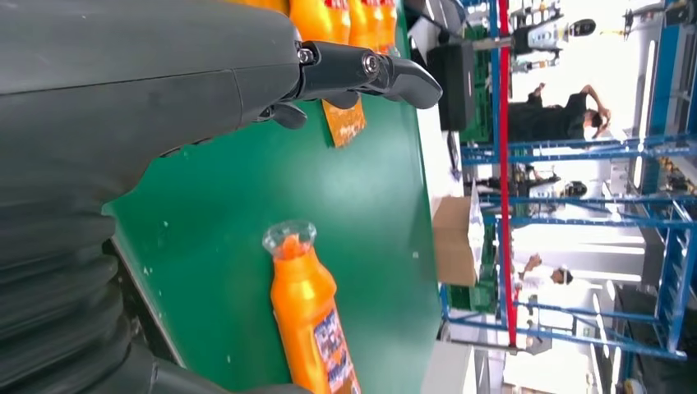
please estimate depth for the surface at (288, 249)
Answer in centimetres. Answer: 38.7 centimetres
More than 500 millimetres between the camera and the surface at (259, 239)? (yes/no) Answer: no
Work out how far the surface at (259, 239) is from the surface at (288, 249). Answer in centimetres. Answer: 4.1 centimetres
